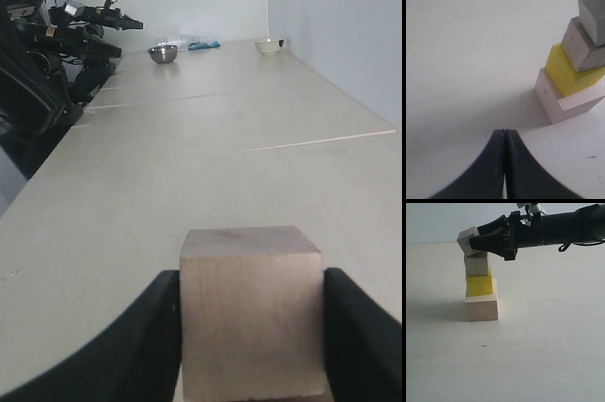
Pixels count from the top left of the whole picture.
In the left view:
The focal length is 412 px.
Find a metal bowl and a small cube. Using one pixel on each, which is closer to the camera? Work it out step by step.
Metal bowl: at (163, 54), depth ≈ 166.6 cm
Small cube: at (252, 311), depth ≈ 10.4 cm
Depths: 10.4 < 166.6
Answer: small cube
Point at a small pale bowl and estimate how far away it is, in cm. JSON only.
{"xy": [269, 46], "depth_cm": 159.9}
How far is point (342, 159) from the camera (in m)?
0.710
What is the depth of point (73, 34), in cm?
102.3
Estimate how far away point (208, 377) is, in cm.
10.4
